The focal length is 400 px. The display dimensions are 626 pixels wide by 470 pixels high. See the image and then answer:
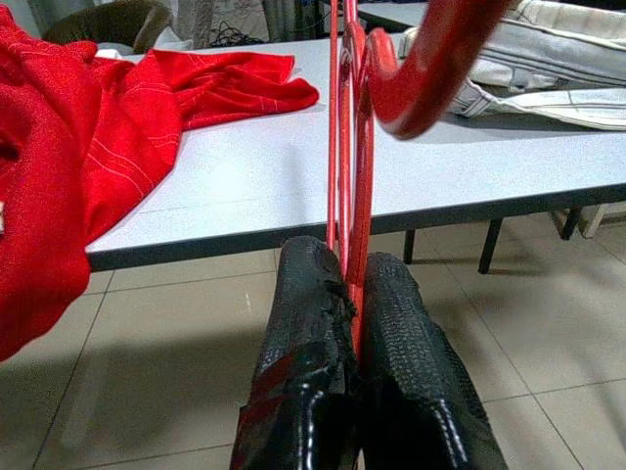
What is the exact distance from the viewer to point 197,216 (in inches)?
10.91

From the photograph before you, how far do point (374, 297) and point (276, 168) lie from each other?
272 mm

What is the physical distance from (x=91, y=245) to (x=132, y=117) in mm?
180

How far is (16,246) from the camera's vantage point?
0.683 ft

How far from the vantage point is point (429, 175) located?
31.1cm

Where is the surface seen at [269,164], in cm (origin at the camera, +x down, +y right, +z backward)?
(-6.0, -3.5, -34.1)

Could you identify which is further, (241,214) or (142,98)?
(142,98)

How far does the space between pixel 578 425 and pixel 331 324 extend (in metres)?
1.067

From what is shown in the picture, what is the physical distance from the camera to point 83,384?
989 mm

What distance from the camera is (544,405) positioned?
0.898 m

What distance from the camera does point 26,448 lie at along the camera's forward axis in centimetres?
86.7

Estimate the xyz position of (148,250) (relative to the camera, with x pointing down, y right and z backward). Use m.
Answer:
(0.010, -0.103, -0.253)

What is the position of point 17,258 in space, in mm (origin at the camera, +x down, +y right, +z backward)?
(12, -151, -205)

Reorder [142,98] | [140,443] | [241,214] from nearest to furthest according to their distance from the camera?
[241,214], [142,98], [140,443]

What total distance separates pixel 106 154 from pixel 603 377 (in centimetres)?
114.5

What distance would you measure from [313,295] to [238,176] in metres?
0.271

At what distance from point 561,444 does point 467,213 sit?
82.7 centimetres

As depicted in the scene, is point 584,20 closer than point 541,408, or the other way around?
point 584,20

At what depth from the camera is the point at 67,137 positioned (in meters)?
0.291

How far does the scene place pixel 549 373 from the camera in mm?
961

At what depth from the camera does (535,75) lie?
0.407m

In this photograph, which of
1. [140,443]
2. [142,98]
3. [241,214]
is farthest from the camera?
[140,443]

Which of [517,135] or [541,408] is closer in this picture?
[517,135]
